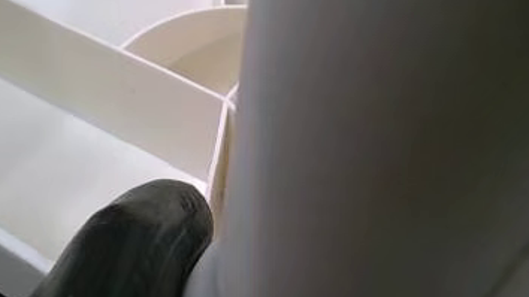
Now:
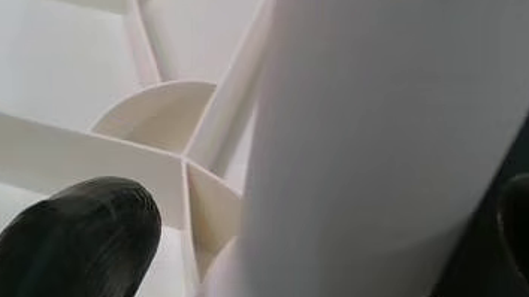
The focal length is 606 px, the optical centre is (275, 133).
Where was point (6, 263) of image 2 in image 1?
on the gripper
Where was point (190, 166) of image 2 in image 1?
moved
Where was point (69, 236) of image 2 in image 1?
on the gripper
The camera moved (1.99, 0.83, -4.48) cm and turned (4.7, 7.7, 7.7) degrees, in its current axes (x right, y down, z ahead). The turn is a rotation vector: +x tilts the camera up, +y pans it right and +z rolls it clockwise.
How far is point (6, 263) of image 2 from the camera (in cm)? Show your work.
In image 1: it moves with the camera, so can't triangulate
Depth by eye ≈ 6.5 cm
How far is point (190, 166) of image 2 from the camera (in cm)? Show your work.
In image 1: it moved, so can't triangulate
Depth by eye ≈ 14.4 cm
